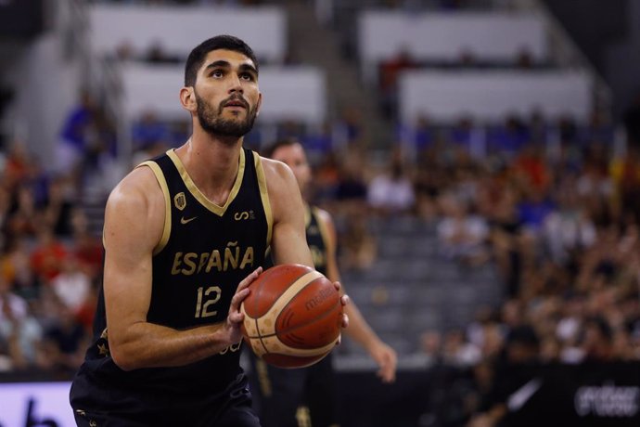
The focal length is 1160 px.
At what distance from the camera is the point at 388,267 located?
56.7 feet

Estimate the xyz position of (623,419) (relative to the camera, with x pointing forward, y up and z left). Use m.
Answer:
(10.67, -1.89, -2.80)

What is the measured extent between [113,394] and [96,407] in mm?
105

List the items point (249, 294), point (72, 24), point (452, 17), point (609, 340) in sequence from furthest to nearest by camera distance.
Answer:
1. point (452, 17)
2. point (72, 24)
3. point (609, 340)
4. point (249, 294)

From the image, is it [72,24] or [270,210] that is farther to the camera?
[72,24]

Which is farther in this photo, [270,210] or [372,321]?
[372,321]

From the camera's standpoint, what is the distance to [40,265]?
46.6ft

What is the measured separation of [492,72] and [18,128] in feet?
31.3

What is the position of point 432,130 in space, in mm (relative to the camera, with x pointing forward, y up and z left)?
(21766, 1559, -2117)

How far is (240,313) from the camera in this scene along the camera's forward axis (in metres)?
4.45

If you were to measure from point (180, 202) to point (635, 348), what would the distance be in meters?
8.61

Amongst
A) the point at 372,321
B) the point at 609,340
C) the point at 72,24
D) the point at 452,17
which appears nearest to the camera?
the point at 609,340

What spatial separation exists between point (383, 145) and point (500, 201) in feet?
17.3

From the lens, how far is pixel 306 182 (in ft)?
26.2

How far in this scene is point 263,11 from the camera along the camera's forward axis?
23.4m

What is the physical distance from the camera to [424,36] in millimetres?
24688

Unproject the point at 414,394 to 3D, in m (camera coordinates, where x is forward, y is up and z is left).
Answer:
(11.37, -1.77, -0.92)

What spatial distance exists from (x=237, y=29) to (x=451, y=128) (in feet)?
15.5

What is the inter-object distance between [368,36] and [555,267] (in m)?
9.46

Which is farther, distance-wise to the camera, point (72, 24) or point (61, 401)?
point (72, 24)

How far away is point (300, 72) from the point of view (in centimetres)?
2234

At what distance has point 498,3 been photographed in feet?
87.0

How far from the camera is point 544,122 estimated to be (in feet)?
74.2
